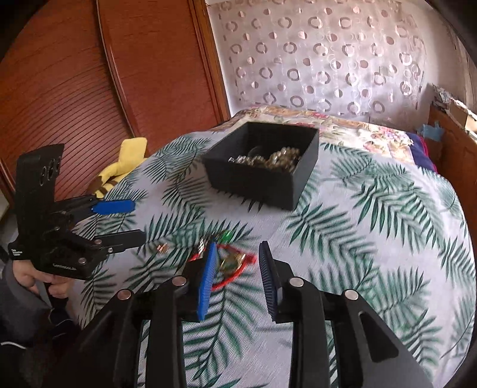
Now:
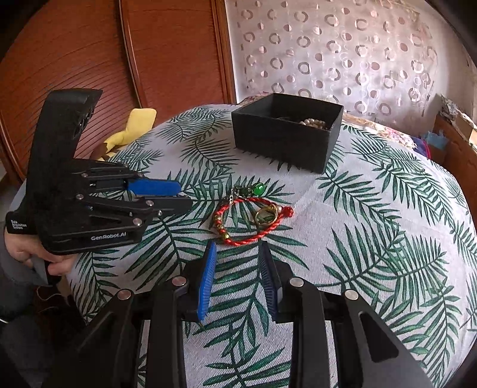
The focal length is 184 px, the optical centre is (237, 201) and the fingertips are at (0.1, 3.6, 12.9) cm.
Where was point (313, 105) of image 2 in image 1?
[286, 130]
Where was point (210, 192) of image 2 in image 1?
[185, 238]
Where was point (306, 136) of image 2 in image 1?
[272, 178]
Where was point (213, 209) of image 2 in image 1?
[187, 257]
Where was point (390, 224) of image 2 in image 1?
[362, 261]
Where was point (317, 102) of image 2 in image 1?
[291, 127]
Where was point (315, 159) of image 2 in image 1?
[284, 198]
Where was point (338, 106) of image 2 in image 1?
[313, 128]
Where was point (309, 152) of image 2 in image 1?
[278, 191]
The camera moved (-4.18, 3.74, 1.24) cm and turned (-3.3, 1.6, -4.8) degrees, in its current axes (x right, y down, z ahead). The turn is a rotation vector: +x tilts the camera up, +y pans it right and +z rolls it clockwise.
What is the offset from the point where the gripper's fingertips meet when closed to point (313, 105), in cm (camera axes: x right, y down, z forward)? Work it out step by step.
Same point in image 1: (286, 130)
Lens distortion: too large to triangulate
Depth by eye ≈ 25.2 cm
Right of the camera ≈ 12.3 cm
Down from the camera ≈ -15.7 cm
Offset = (right, down, depth) - fingertips = (12.3, -15.7, 25.2) - (0.1, 3.6, 12.9) = (12.2, -19.3, 12.3) cm
Between the fingers? no
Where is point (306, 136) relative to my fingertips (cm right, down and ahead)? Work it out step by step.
Same point in image 1: (272, 178)
Lens distortion: too large to triangulate
Depth by eye ≈ 18.0 cm
Right of the camera ≈ 7.4 cm
Down from the camera ≈ -6.9 cm
Offset = (right, down, depth) - fingertips = (7.4, -6.9, 18.0) - (0.1, 3.6, 12.9) = (7.3, -10.5, 5.1) cm
Between the fingers? no
